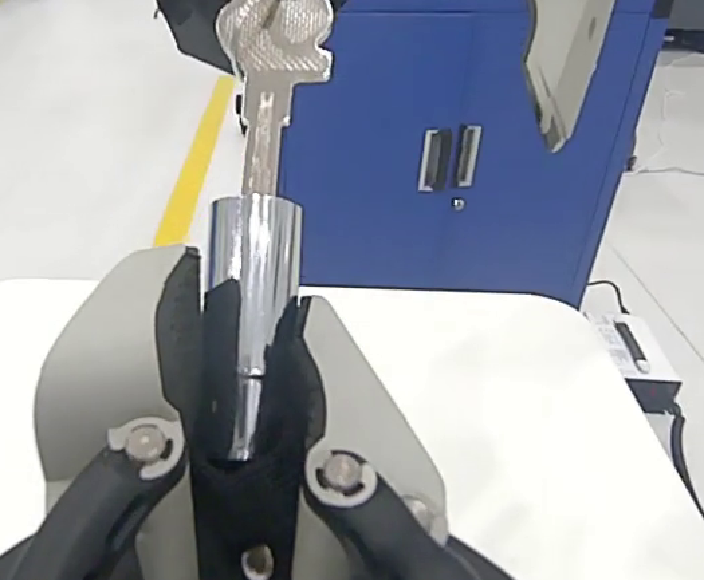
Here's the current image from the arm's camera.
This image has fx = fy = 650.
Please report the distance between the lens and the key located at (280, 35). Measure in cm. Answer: 13.3 centimetres
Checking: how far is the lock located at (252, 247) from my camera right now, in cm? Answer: 11.9 centimetres
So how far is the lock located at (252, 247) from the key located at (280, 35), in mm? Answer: 47 millimetres
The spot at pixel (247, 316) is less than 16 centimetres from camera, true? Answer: yes
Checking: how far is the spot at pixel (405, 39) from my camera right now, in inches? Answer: 40.9 inches
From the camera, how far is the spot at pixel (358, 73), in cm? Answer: 106.0 centimetres
